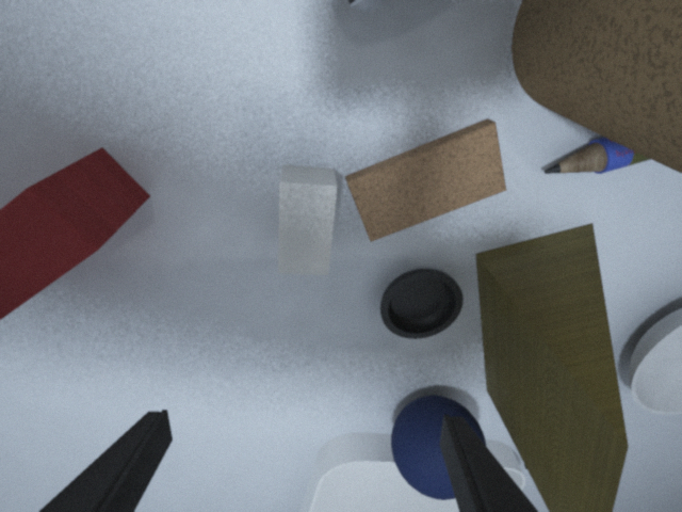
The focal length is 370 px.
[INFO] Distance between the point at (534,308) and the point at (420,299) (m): 0.07
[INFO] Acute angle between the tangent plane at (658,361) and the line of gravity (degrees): 89
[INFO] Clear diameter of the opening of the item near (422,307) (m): 0.04
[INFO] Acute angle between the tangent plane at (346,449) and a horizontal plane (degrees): 90
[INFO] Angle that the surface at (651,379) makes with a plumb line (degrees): 51
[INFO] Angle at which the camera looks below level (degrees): 59
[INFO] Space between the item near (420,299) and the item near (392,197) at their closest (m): 0.03
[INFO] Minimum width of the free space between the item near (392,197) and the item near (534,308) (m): 0.04
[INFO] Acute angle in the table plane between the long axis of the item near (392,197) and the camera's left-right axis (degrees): 21
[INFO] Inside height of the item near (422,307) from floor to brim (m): 0.01
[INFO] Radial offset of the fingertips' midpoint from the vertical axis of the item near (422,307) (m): 0.08
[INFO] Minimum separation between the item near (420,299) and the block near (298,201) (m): 0.04
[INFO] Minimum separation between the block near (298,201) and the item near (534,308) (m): 0.09
